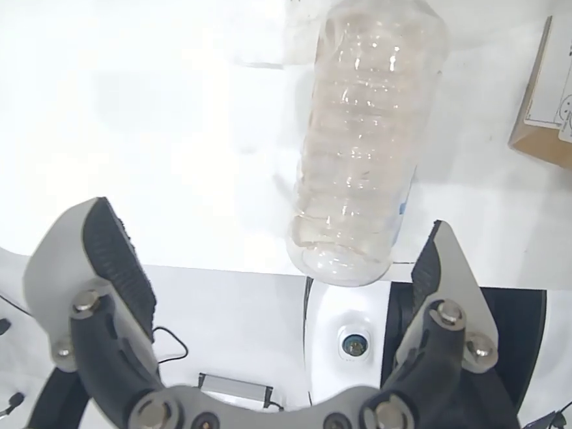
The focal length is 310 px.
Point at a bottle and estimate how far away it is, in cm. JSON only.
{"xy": [382, 46], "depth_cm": 13.1}
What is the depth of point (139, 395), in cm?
6.3
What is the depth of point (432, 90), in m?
0.141
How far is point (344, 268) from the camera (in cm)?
17.8
